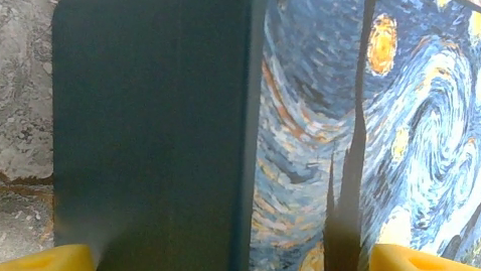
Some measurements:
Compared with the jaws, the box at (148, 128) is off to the left.
